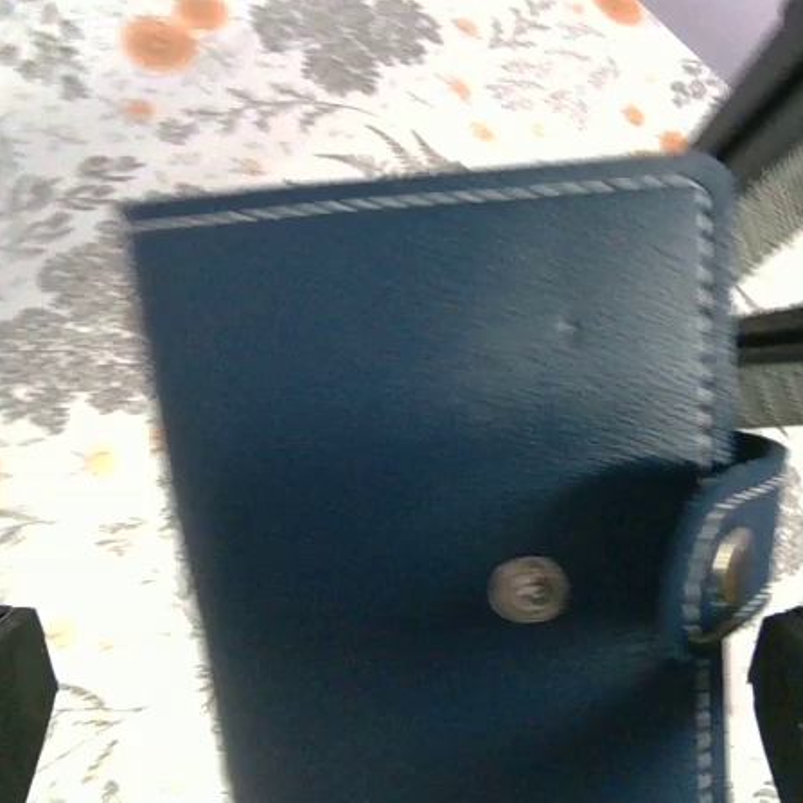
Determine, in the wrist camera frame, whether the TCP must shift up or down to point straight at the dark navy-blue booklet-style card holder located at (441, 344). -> up
